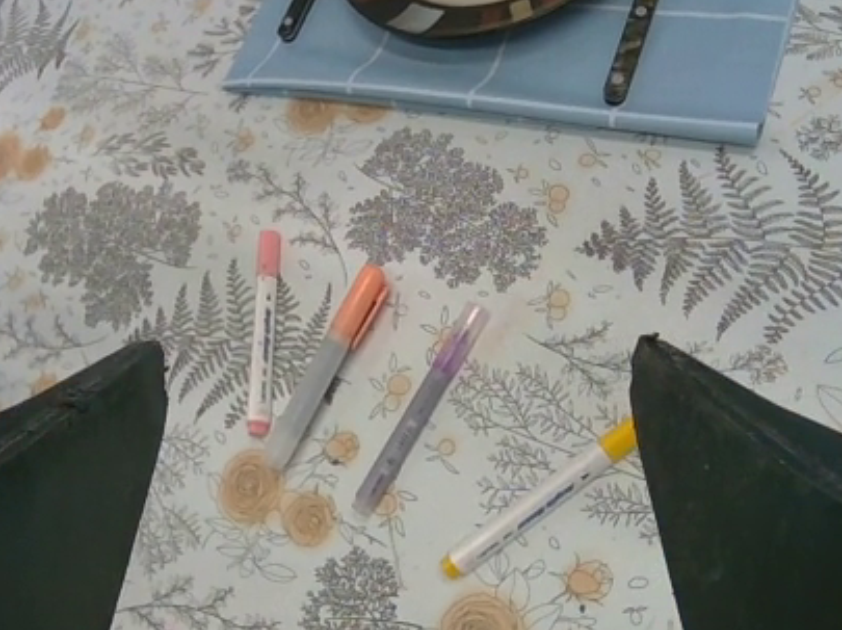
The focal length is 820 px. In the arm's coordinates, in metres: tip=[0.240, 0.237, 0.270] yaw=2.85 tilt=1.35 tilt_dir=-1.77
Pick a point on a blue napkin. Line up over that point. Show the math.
Blue napkin: pixel (712, 55)
Going straight down, the gripper lands at: (626, 539)
Gap right in the image ≈ 0.075 m
Gap up in the image ≈ 0.240 m
Image right, in the arm's axes = (cos(yaw), sin(yaw)) = (cos(2.85), sin(2.85)) = (-0.958, 0.287)
Image up, in the arm's axes = (-sin(yaw), cos(yaw)) = (-0.287, -0.958)
Move = gap right × image right + gap up × image up = 0.075 × (-0.958, 0.287) + 0.240 × (-0.287, -0.958) = (-0.141, -0.208) m
New position = tip + move = (0.240, 0.237) + (-0.141, -0.208) = (0.099, 0.029) m
Distance to move = √((-0.141)² + (-0.208)²) = 0.251 m
Lined up to begin with (within 0.02 m)? 0.251 ≥ 0.02, so no
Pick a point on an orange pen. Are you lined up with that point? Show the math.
Orange pen: pixel (366, 298)
Going straight down, the gripper lands at: (626, 539)
Gap right in the image ≈ -0.117 m
Gap up in the image ≈ 0.127 m
Image right, in the arm's axes = (cos(yaw), sin(yaw)) = (cos(2.85), sin(2.85)) = (-0.958, 0.287)
Image up, in the arm's axes = (-sin(yaw), cos(yaw)) = (-0.287, -0.958)
Move = gap right × image right + gap up × image up = -0.117 × (-0.958, 0.287) + 0.127 × (-0.287, -0.958) = (0.076, -0.155) m
New position = tip + move = (0.240, 0.237) + (0.076, -0.155) = (0.316, 0.082) m
Distance to move = √(0.076² + (-0.155)²) = 0.173 m
Lined up (within 0.02 m)? 0.173 ≥ 0.02, so no
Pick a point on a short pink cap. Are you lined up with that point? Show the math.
Short pink cap: pixel (269, 242)
Going straight down, the gripper lands at: (626, 539)
Gap right in the image ≈ -0.189 m
Gap up in the image ≈ 0.180 m
Image right, in the arm's axes = (cos(yaw), sin(yaw)) = (cos(2.85), sin(2.85)) = (-0.958, 0.287)
Image up, in the arm's axes = (-sin(yaw), cos(yaw)) = (-0.287, -0.958)
Move = gap right × image right + gap up × image up = -0.189 × (-0.958, 0.287) + 0.180 × (-0.287, -0.958) = (0.129, -0.227) m
New position = tip + move = (0.240, 0.237) + (0.129, -0.227) = (0.369, 0.010) m
Distance to move = √(0.129² + (-0.227)²) = 0.261 m
Lined up (within 0.02 m)? 0.261 ≥ 0.02, so no
